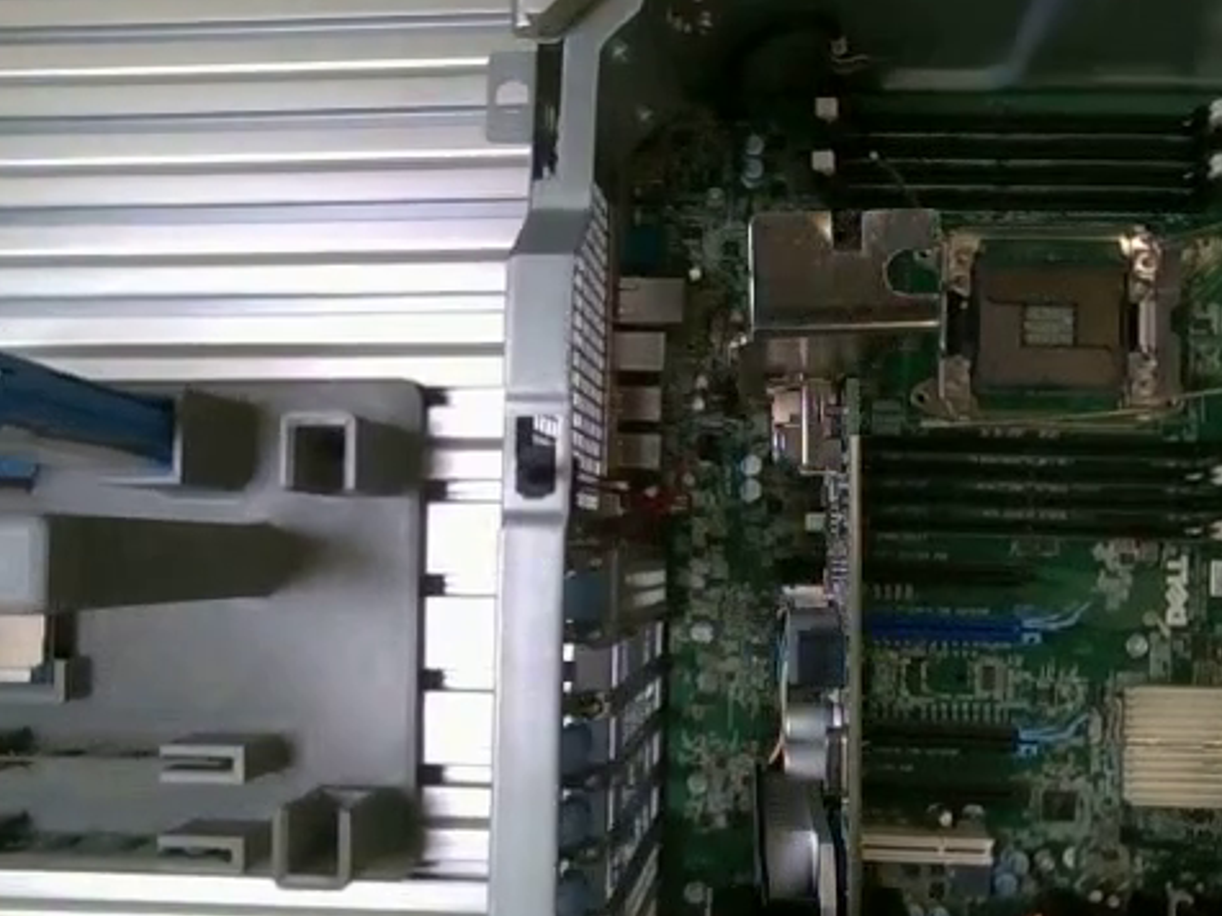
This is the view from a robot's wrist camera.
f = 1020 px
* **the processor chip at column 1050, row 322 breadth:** 5.5 cm
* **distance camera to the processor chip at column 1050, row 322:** 38.5 cm
